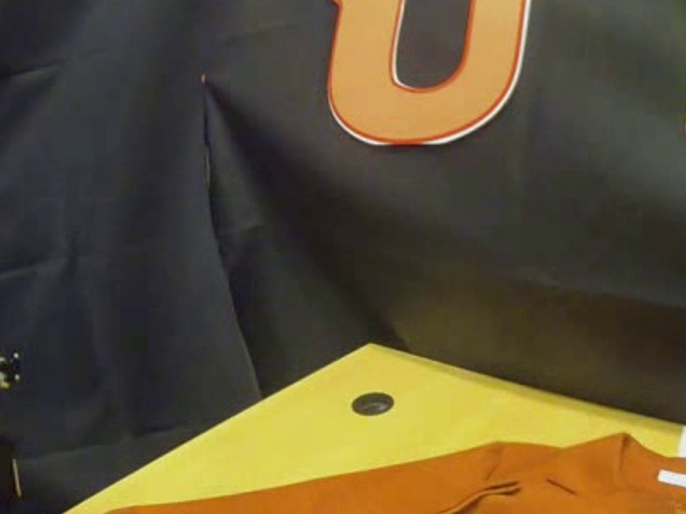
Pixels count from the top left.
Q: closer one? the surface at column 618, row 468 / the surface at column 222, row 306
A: the surface at column 618, row 468
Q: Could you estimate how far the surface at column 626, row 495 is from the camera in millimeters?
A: approximately 405 millimetres
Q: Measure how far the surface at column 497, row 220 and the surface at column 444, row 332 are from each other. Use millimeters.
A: approximately 206 millimetres
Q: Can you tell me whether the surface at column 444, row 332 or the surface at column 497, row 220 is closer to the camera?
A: the surface at column 497, row 220
